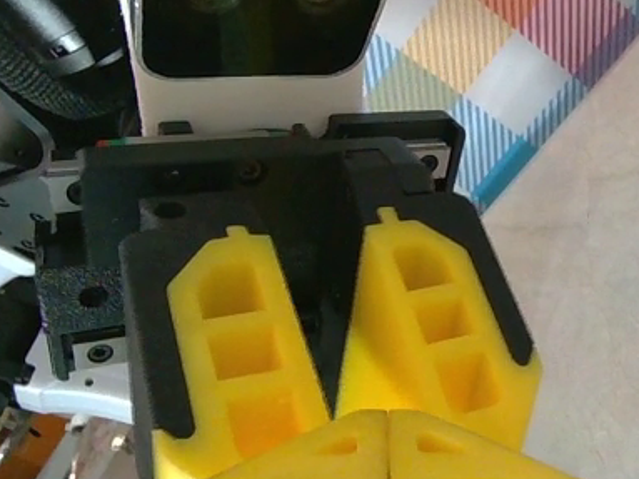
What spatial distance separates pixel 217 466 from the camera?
0.314 feet

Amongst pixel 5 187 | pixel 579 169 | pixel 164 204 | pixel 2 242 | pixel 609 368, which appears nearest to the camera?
pixel 164 204

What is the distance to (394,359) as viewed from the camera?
0.118 m

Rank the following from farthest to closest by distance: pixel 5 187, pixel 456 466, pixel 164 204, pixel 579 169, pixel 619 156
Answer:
pixel 579 169, pixel 619 156, pixel 5 187, pixel 164 204, pixel 456 466

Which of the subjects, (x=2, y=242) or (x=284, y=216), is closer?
(x=284, y=216)

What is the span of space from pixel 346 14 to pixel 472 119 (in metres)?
0.616

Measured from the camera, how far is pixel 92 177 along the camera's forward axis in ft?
0.415

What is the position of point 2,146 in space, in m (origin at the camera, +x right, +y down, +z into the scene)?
(-0.116, -0.035, 0.250)

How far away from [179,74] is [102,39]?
0.072 m

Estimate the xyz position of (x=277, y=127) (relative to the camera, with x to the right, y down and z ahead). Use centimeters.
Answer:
(-1.0, -2.6, 15.4)

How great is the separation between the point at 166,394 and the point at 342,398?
53mm

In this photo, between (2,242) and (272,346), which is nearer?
(272,346)

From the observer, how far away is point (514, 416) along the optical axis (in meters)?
0.109

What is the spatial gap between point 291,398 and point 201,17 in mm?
67

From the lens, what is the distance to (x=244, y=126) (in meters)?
0.152

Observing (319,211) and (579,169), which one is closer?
(319,211)

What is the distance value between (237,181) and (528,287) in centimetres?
48.0

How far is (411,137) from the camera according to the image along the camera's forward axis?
164 mm

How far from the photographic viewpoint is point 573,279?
52.5cm

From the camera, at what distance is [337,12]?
0.390ft

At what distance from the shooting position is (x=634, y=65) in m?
0.577

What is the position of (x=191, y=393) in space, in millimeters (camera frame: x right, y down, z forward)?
(-19, 23, 101)

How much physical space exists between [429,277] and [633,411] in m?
0.363
